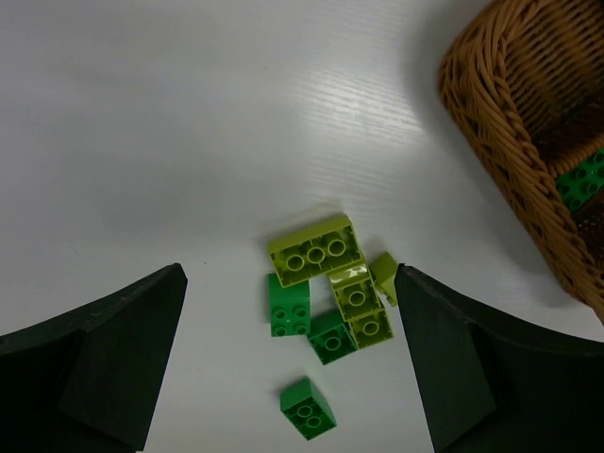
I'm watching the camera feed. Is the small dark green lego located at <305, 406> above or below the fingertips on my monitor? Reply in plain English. In the camera image, the small dark green lego located at <305, 406> is below the fingertips.
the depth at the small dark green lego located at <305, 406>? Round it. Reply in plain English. Its depth is about 32 cm.
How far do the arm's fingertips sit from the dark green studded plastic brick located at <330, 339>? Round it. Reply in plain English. My estimate: 17 cm.
